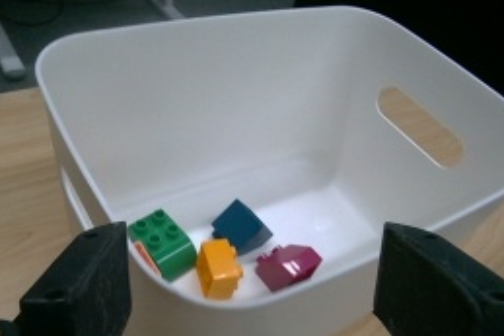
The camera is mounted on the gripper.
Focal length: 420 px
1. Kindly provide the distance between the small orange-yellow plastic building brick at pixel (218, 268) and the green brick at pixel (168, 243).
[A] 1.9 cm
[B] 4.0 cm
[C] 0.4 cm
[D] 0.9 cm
[B]
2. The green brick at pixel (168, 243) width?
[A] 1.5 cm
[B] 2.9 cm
[B]
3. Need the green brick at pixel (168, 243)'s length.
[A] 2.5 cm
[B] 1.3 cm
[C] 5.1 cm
[C]
